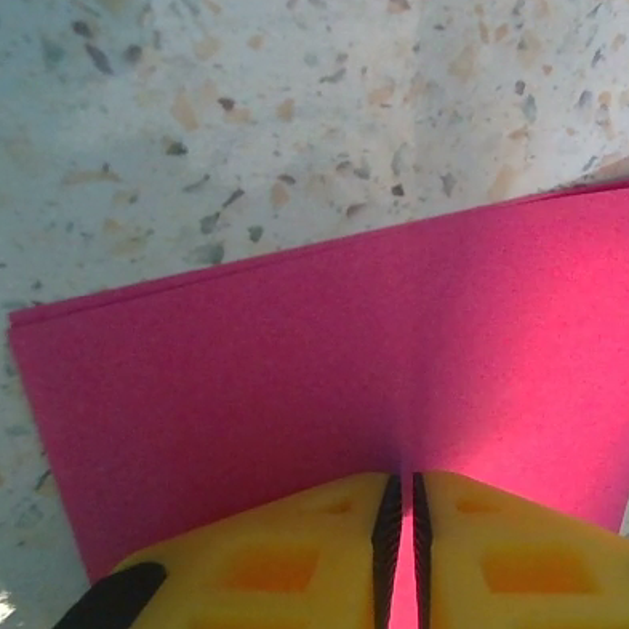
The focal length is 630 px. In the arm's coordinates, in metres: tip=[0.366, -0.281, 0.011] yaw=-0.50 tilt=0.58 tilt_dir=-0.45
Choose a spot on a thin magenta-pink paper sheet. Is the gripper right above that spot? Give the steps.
Thin magenta-pink paper sheet: at (362, 351)
Spot straight below the gripper: (402, 498)
Gap right in the picture ≈ -0.006 m
Gap up in the picture ≈ 0.028 m
Picture right, in the arm's axes = (cos(yaw), sin(yaw)) = (cos(-0.50), sin(-0.50)) = (0.878, -0.479)
Picture up, in the arm's axes = (-sin(yaw), cos(yaw)) = (0.479, 0.878)
Move = gap right × picture right + gap up × picture up = -0.006 × (0.878, -0.479) + 0.028 × (0.479, 0.878) = (0.008, 0.027) m
New position = tip + move = (0.366, -0.281) + (0.008, 0.027) = (0.374, -0.254) m
Length of the move = √(0.008² + 0.027²) = 0.028 m
Lined up (within 0.02 m)? 0.028 ≥ 0.02, so no
